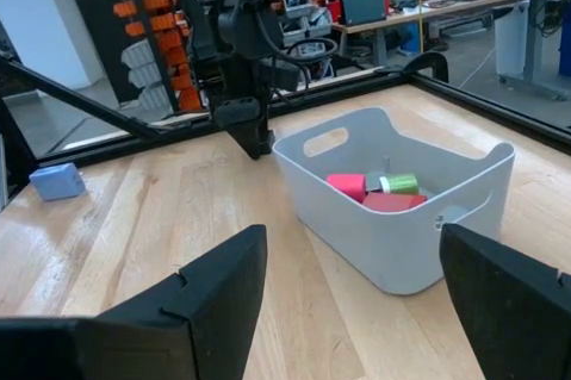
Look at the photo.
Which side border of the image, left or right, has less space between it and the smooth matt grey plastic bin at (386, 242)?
right

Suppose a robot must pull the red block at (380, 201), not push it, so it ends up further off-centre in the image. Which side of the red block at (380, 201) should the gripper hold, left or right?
right

